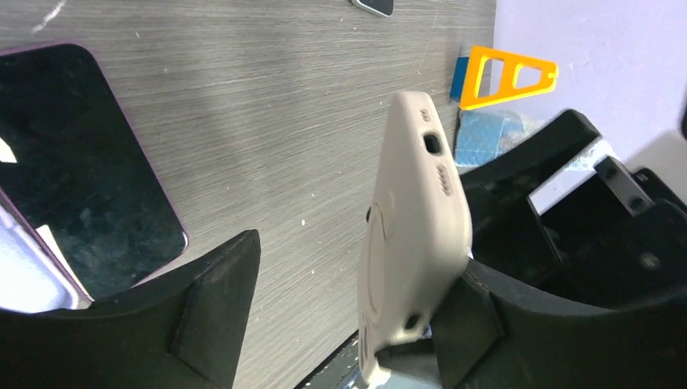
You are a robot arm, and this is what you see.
### From the camera's angle, does the cream-cased phone at (418, 237) head right if it's pushed away from the slim black-screen phone at (79, 184)?
yes

### If the slim black-screen phone at (79, 184) shifted slightly right in the frame, would the horizontal distance between the slim black-screen phone at (79, 184) and the cream-cased phone at (418, 237) shrink?
yes

